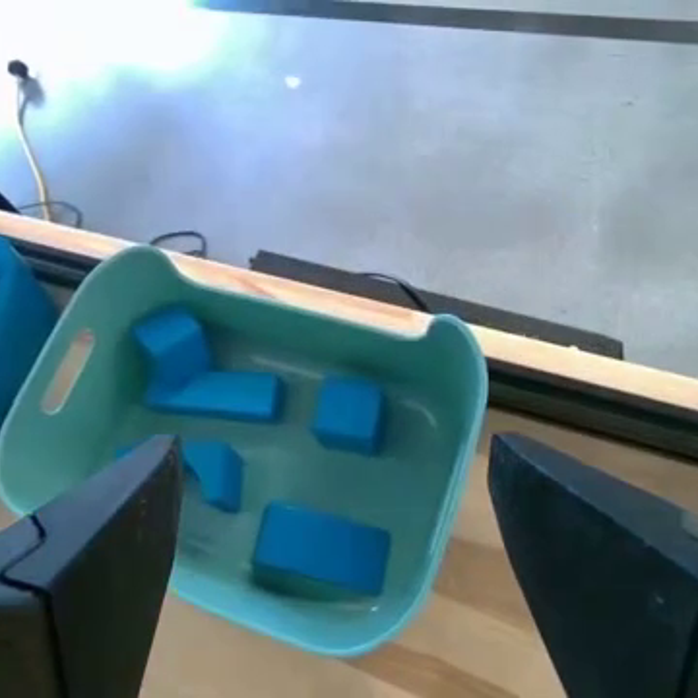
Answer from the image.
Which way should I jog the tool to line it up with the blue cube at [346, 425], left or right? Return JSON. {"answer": "right"}
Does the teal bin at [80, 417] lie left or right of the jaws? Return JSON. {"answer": "left"}
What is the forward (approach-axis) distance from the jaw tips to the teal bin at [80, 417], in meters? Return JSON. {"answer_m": 0.208}
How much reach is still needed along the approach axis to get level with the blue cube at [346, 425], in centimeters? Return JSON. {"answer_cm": 18.1}
